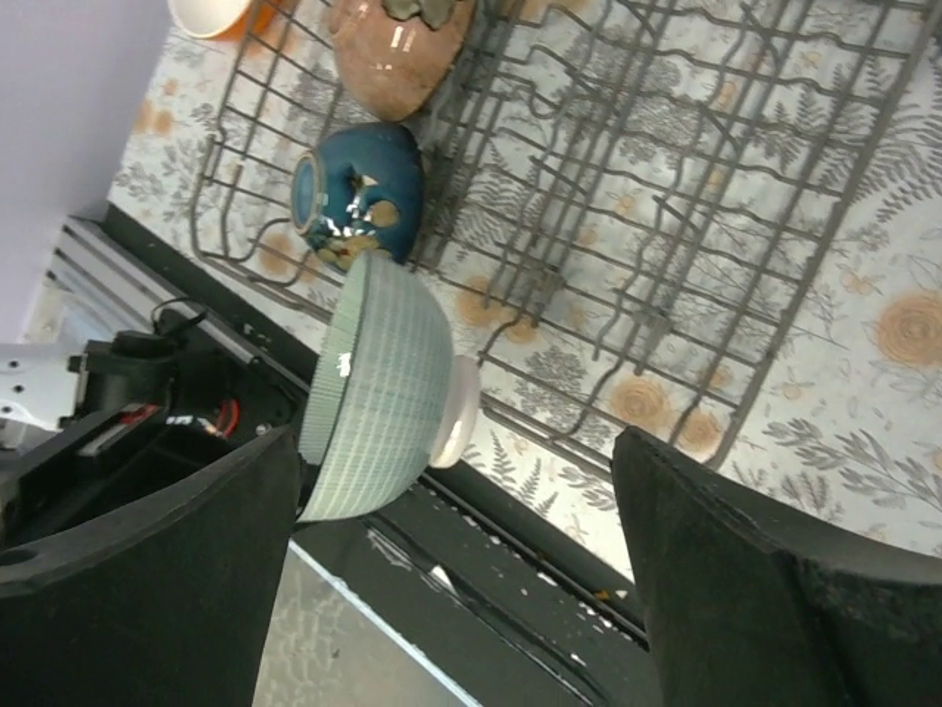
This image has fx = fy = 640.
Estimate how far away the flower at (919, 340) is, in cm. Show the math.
Real size ≈ 4.5 cm
Edges: (919, 292), (919, 367)
Size in pixels = 367 - 292 = 75 px
Distance from the camera = focal length × real size / size in pixels = 640 × 4.5 / 75 = 38.4 cm
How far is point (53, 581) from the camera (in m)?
0.062
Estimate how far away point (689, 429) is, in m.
0.432
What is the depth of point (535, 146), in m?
0.479
